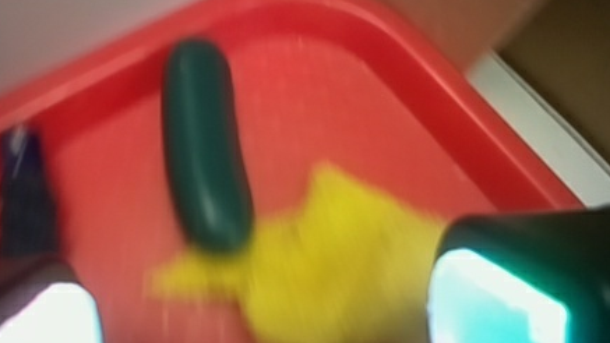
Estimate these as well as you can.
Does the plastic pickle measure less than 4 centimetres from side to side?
yes

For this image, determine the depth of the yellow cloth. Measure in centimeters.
11.6

